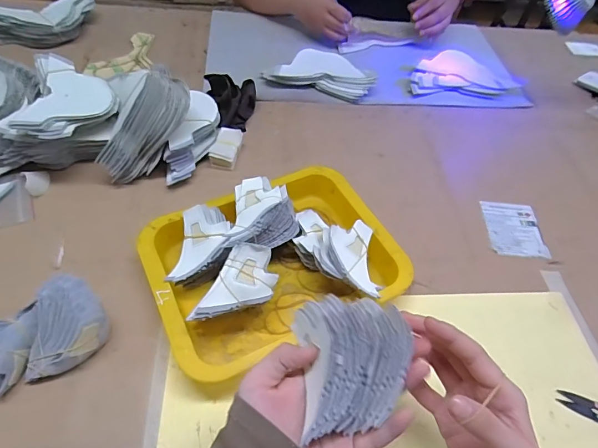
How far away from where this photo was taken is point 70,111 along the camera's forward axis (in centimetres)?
48.5

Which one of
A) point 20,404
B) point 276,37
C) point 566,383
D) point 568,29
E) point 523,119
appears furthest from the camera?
point 276,37

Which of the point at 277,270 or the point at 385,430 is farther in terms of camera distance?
the point at 277,270

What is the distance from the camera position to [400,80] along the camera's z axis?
27.57 inches

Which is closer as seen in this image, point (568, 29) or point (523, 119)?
point (568, 29)

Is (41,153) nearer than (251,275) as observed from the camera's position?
No

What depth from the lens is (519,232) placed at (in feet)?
1.721

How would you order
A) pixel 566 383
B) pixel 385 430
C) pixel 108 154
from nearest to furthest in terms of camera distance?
pixel 385 430 < pixel 566 383 < pixel 108 154

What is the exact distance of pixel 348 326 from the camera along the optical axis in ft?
0.884

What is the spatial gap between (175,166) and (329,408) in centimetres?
36.6

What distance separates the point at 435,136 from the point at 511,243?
0.204 meters

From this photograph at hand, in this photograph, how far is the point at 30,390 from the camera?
36.5 cm

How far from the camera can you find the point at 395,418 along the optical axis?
10.37 inches

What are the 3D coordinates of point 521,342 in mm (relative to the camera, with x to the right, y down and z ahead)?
(236, 125, 428)

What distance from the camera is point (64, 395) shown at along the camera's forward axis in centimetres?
36.3

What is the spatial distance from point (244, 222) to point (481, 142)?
409 mm

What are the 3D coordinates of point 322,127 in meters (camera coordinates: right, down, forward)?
(0.036, -0.150, 0.628)

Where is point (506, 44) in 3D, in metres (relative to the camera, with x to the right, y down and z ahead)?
(0.421, -0.364, 0.819)

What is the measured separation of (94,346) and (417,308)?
0.330 meters

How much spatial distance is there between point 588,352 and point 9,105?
0.718 metres

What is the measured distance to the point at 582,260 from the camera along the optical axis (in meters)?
0.516

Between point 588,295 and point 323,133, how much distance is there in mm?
403

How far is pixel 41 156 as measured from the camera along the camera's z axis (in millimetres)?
505
